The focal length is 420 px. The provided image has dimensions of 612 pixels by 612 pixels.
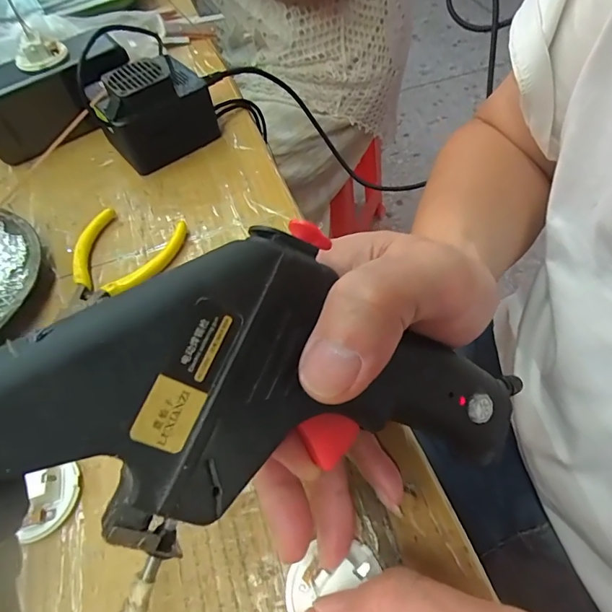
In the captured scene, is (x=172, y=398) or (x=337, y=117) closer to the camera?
(x=172, y=398)

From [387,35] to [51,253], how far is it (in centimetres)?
68.9

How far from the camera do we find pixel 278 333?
0.409 feet

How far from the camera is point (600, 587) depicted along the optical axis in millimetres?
267

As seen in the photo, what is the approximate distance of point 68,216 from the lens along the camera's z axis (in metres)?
0.307

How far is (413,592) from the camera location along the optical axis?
0.416 ft

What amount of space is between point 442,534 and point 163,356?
0.471 feet

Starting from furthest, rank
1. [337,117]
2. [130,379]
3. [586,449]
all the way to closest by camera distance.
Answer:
[337,117] > [586,449] > [130,379]

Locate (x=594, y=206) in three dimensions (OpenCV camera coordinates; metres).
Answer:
(0.170, -0.058, 0.248)

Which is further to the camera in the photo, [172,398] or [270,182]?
[270,182]

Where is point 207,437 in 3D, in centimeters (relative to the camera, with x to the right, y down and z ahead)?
(-2.7, 3.6, 11.4)

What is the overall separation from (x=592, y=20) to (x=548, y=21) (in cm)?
2.4

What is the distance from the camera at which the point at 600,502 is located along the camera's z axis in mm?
253

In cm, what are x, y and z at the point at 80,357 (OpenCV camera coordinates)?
(-5.3, 1.2, 10.0)

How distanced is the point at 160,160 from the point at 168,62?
76 millimetres

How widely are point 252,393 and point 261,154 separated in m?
0.261

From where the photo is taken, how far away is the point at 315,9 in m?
0.656

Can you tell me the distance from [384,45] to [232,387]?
2.603 ft

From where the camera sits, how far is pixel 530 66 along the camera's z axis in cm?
24.7

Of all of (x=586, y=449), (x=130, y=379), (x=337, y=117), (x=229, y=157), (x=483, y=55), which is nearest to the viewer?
(x=130, y=379)

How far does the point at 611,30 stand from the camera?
8.02 inches

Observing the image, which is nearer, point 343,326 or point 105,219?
point 343,326

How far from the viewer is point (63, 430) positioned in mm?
98
